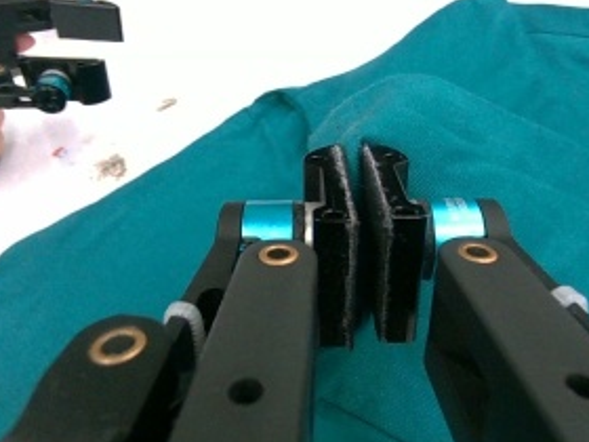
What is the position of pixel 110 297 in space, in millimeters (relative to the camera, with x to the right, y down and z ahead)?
(-88, 37, 225)

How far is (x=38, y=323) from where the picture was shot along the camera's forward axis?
8.81 inches

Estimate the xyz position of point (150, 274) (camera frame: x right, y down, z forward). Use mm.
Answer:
(-71, 26, 230)

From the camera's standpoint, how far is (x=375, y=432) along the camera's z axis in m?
0.16

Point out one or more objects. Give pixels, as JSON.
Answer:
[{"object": "teal cloth", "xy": [396, 99]}]

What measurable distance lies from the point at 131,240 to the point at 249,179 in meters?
0.07

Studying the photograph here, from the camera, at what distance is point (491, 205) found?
3.59 inches

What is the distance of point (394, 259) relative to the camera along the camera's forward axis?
0.294ft

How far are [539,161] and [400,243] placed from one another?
0.17 metres

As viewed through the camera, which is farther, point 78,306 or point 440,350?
point 78,306

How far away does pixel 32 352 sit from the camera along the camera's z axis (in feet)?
0.70

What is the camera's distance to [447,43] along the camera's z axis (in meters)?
0.28

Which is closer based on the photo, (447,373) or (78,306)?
(447,373)

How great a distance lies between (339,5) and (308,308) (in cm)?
36.3

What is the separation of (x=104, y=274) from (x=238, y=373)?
203 mm

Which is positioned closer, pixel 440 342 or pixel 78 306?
pixel 440 342

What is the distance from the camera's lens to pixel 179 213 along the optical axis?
0.25 metres

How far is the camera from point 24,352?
21.5 cm
